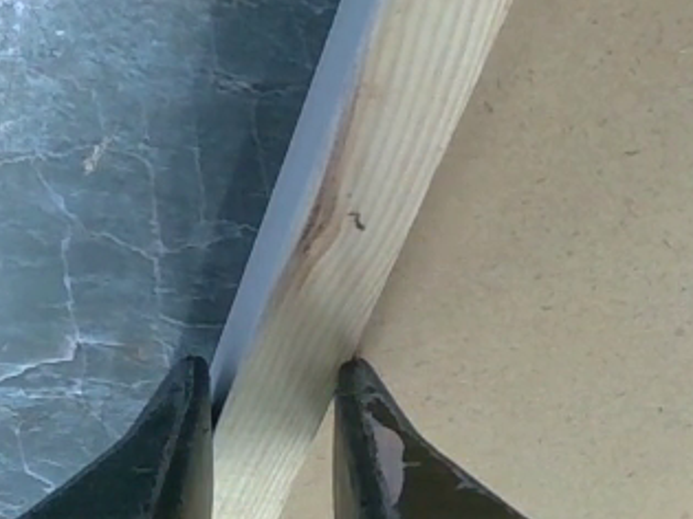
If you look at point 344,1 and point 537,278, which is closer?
point 344,1

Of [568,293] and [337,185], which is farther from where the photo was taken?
[568,293]

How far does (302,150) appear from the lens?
13.3 cm

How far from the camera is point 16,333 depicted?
0.510 feet

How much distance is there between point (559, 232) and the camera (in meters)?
0.146

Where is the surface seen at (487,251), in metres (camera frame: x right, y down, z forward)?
(0.021, -0.001, 0.147)

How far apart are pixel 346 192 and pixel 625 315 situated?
5.5 centimetres

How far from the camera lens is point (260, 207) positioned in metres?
0.145

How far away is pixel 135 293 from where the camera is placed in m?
0.153

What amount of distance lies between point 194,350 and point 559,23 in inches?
3.09

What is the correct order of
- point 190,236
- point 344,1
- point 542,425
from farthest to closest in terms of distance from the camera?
point 542,425
point 190,236
point 344,1

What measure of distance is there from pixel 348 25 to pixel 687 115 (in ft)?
0.166

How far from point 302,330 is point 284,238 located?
1.5cm

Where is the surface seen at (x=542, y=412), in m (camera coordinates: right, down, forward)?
(0.034, 0.027, 0.167)

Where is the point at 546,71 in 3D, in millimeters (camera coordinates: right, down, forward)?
(27, -26, 131)

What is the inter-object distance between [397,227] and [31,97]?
0.055m

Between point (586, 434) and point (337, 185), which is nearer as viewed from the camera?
point (337, 185)

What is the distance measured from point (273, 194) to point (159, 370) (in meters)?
0.041

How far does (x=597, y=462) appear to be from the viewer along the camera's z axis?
0.175m

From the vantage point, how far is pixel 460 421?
0.547 ft

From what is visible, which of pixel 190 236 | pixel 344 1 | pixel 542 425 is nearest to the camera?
pixel 344 1

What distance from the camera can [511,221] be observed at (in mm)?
144

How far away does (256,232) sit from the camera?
148mm
